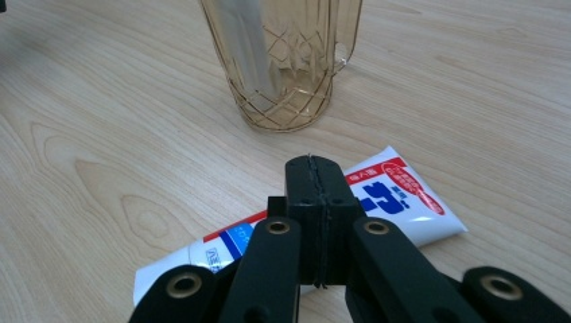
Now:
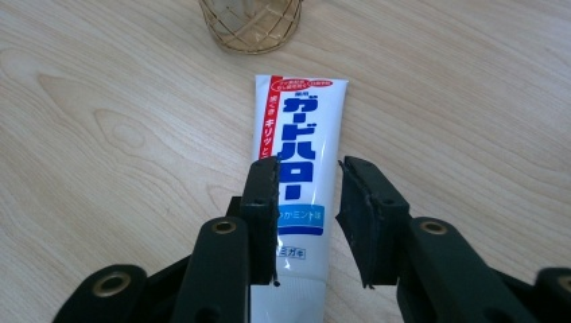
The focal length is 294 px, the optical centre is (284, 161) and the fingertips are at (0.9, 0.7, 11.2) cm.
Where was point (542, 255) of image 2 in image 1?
out of view
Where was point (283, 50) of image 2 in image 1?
[315, 126]
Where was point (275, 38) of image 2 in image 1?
[306, 115]
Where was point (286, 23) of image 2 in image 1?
[317, 101]
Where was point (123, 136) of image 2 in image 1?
[147, 224]
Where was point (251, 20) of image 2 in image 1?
[281, 101]
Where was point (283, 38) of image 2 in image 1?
[315, 115]
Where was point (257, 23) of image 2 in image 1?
[288, 102]
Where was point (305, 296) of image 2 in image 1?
out of view
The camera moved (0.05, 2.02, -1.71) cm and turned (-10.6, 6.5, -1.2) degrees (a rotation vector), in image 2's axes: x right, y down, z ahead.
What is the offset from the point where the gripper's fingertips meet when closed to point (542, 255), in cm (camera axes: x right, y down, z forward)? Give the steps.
In image 1: out of view, so can't triangulate
Estimated depth: about 15.7 cm
Right of the camera = (x - centre x) * depth / focal length = (542 - 284) * 15.7 / 294 = 13.8 cm
Down from the camera = (y - centre y) * depth / focal length = (255 - 161) * 15.7 / 294 = 5.0 cm
From the fingertips = (right, down, depth) - fingertips = (13.8, 5.0, 15.7) - (0.9, 0.7, 11.2) = (12.9, 4.3, 4.5) cm
Would closing now pinch that exact spot? no
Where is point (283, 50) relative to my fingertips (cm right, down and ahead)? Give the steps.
In image 1: (315, 126)
Lens distortion: small
Without the rotation = (315, 126) rotated by (10.6, -6.5, 1.2) degrees = (283, 70)
Disparity in y = 70 - 50 = 20 px
Pixels from centre = 70 - 161 = -91 px
Depth = (focal length * move down - pixels from centre * move ahead) / disparity = (294 * 2.02 - (-91) * (-1.71)) / 20 = (593.88 - 155.61) / 20 = 438.27 / 20 = 21.9 cm
Right of the camera = (x - centre x) * depth / focal length = (283 - 284) * 21.9 / 294 = -0.1 cm
Down from the camera = (y - centre y) * depth / focal length = (50 - 161) * 21.9 / 294 = -8.3 cm
From the fingertips = (right, down, depth) - fingertips = (-0.1, -8.3, 21.9) - (0.9, 0.7, 11.2) = (-1.0, -9.0, 10.7) cm
Would closing now pinch that exact spot? no
